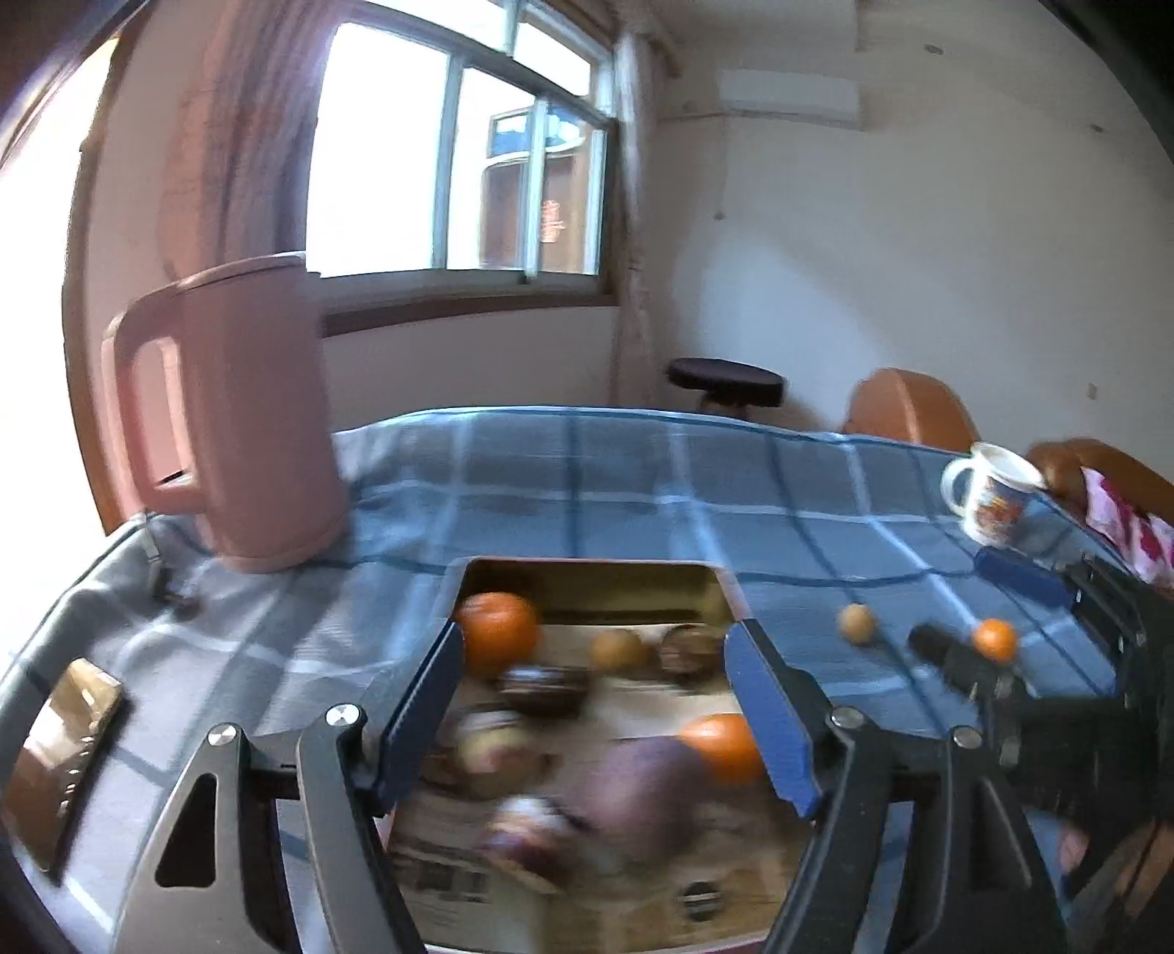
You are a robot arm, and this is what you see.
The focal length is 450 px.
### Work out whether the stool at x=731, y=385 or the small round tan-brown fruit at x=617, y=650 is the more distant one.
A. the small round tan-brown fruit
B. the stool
B

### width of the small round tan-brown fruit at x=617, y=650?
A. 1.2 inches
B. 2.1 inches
A

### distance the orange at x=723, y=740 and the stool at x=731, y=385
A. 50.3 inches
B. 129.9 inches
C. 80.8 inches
C

